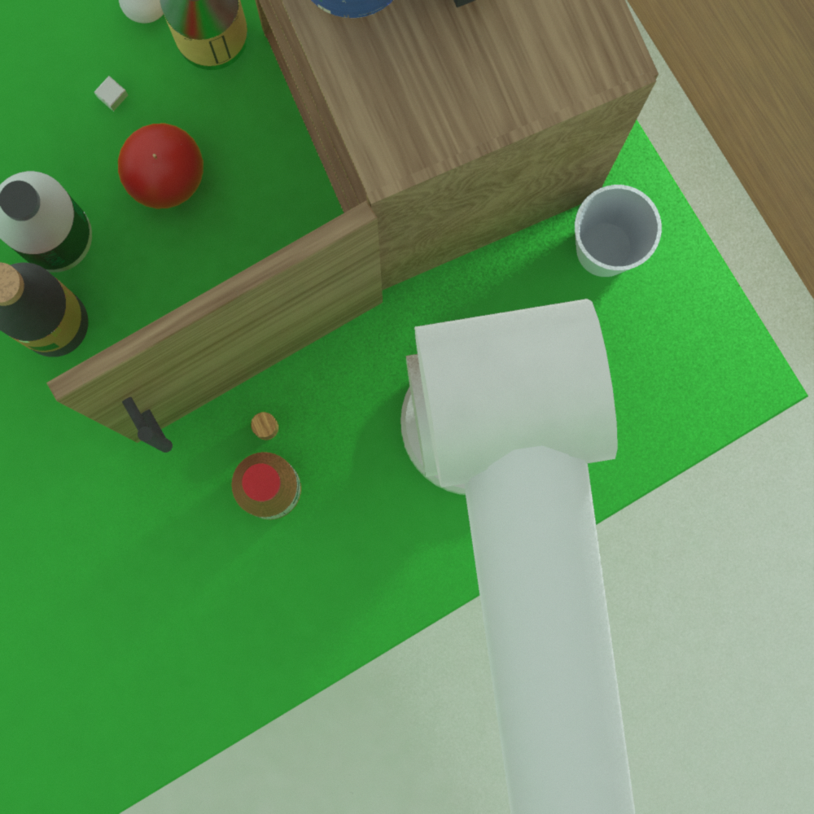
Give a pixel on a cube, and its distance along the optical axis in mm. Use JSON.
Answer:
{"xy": [111, 94], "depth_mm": 1707}

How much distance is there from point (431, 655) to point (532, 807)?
1287 millimetres

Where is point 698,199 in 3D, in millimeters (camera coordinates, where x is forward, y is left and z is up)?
(2472, -362, 259)

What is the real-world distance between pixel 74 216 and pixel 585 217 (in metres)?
0.422

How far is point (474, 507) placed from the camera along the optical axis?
1.138 metres

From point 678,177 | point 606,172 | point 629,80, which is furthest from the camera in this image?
point 678,177

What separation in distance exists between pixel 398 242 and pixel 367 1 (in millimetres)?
264

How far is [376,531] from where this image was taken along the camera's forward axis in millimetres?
1694

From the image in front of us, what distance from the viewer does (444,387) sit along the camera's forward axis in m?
1.104

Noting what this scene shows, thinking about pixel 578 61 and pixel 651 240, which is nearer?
pixel 578 61

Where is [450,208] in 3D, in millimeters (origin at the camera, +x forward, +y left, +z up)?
(1459, -32, 145)

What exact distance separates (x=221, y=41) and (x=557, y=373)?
66.0 centimetres

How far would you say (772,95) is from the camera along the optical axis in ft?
7.092

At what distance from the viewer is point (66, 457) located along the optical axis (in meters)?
1.699

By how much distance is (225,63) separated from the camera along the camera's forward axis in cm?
171.8

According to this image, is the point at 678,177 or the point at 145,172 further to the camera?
the point at 678,177

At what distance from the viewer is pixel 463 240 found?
5.363 feet

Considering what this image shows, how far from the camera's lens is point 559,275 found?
171.4 cm
